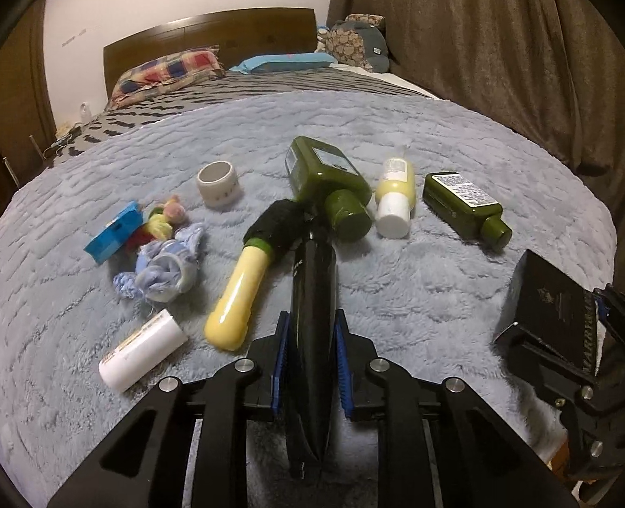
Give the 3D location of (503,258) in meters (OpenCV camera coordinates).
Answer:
(0.141, 0.003, 0.145)

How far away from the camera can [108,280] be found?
134mm

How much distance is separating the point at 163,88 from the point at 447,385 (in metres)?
1.43

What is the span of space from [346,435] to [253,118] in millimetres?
415

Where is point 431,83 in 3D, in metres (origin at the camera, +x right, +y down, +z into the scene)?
(0.530, -0.766, 0.832)

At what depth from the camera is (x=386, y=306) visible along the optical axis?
12.4 cm

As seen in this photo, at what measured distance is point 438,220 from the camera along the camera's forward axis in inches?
6.84

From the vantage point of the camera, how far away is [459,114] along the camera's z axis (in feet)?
1.69

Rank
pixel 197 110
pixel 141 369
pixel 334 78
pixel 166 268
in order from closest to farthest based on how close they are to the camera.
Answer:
pixel 141 369 < pixel 166 268 < pixel 197 110 < pixel 334 78

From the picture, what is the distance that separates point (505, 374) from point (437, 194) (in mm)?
135

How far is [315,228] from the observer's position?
0.14 m

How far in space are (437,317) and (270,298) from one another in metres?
0.09

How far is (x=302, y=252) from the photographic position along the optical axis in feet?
0.43

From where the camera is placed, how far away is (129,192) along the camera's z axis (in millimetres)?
217

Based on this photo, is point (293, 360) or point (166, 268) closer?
point (293, 360)

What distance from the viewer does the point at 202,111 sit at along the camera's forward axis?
1.404ft

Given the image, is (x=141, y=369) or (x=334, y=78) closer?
(x=141, y=369)
